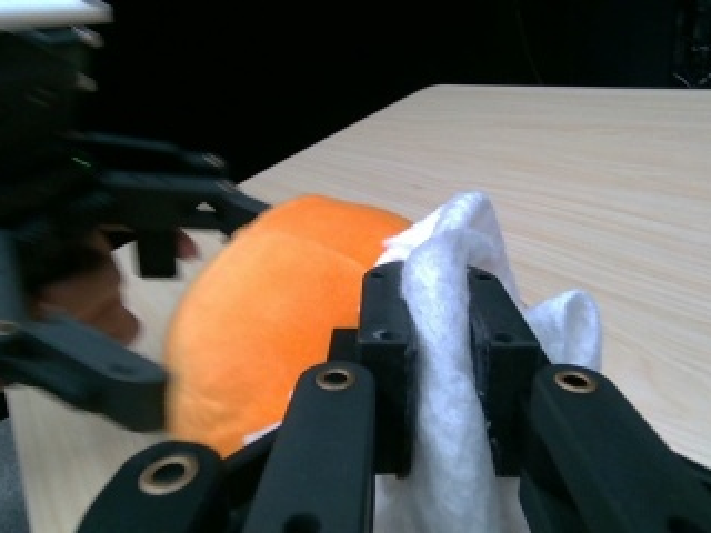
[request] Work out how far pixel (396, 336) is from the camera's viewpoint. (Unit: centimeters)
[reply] 7.7
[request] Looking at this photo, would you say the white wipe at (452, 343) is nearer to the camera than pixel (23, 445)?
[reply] Yep
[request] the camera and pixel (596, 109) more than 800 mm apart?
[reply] Nope
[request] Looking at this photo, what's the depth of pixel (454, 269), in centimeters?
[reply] 9.2
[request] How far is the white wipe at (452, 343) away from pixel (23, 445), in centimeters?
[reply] 31.2
